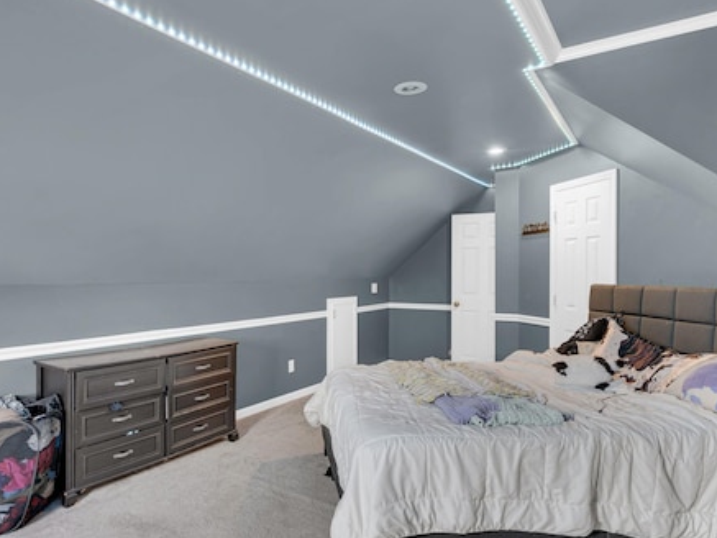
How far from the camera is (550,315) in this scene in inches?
197

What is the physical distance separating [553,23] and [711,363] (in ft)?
6.10

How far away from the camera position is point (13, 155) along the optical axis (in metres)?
2.17

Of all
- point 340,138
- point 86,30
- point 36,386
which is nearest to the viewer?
point 86,30

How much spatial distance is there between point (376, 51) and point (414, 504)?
6.76 feet

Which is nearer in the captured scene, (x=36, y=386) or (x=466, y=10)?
(x=466, y=10)

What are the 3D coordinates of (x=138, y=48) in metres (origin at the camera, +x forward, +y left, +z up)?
(2.06, 0.92, 0.92)

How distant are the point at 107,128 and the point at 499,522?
249 centimetres

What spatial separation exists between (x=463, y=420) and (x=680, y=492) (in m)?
0.95

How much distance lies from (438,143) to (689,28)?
204 centimetres

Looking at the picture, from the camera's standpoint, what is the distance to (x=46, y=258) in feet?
9.27

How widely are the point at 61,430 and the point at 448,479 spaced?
220 centimetres

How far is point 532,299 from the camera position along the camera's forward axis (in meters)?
5.33

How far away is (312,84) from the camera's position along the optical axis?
280 cm

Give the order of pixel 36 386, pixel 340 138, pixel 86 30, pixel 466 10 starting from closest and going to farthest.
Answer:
pixel 86 30, pixel 466 10, pixel 36 386, pixel 340 138

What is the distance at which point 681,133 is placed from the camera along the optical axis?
9.39 ft

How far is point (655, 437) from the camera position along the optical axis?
2.28 m

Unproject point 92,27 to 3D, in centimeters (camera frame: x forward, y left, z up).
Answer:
(187, 102, 93)

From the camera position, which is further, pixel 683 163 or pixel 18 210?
pixel 683 163

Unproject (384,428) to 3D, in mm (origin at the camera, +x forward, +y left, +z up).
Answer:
(2185, -109, -699)

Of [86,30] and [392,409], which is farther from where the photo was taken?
[392,409]

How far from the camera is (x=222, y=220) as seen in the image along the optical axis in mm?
3516

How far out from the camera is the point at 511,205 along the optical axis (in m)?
5.55
